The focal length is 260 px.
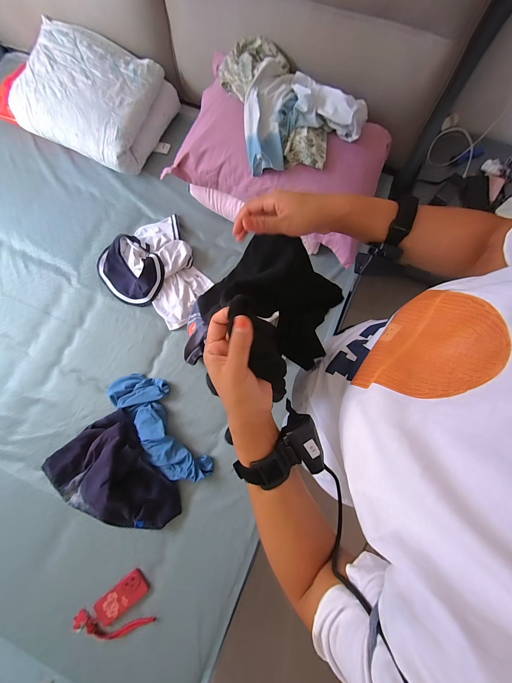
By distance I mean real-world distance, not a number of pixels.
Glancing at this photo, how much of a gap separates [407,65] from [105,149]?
1069mm

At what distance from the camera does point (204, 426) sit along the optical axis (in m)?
0.938

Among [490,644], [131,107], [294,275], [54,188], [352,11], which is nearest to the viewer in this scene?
[490,644]

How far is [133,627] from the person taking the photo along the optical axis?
80.7 centimetres

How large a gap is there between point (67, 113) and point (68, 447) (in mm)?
1188

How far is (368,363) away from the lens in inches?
10.65

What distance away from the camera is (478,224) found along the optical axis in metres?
0.339

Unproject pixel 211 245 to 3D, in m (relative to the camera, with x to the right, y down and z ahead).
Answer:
(-0.180, -0.392, 1.063)

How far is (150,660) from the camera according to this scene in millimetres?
771

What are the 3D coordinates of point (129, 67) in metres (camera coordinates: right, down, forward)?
(-0.468, -1.015, 0.970)

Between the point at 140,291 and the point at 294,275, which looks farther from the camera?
the point at 140,291

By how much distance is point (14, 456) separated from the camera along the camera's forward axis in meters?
0.909

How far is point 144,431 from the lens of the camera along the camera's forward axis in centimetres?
87.6

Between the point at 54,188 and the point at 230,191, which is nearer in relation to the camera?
the point at 230,191

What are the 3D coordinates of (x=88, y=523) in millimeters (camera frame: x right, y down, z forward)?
(-555, 603, 865)

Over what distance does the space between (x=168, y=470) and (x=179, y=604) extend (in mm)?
410

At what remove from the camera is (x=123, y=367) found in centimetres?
97.1

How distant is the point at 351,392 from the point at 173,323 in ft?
2.748

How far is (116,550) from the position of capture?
0.849 meters

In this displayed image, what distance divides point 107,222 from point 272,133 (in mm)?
752

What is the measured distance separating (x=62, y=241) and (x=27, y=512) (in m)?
0.996

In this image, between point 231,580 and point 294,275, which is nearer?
point 294,275

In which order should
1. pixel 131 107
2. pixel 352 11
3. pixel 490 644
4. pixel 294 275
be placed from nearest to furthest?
pixel 490 644 → pixel 294 275 → pixel 352 11 → pixel 131 107
